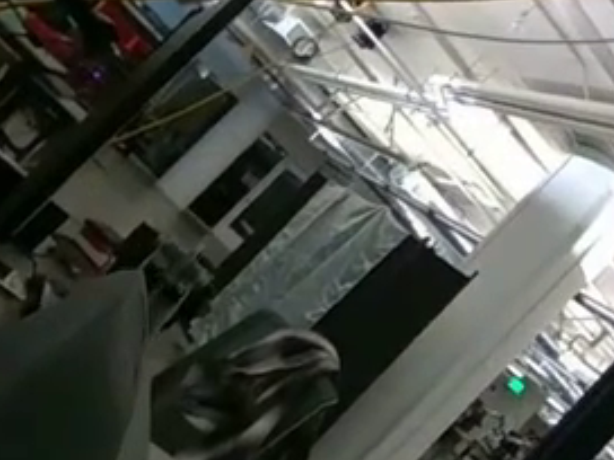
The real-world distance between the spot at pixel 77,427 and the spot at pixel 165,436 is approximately 1778 millimeters.
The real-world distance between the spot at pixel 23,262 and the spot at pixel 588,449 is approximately 768 millimeters.
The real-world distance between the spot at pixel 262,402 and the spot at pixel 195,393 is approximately 184 millimeters.
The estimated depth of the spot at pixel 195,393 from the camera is 1860 millimeters.
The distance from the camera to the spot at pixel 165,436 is 1775 millimeters.
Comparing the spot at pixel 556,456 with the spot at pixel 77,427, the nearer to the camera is the spot at pixel 77,427.
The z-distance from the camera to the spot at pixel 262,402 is 1796 millimeters.
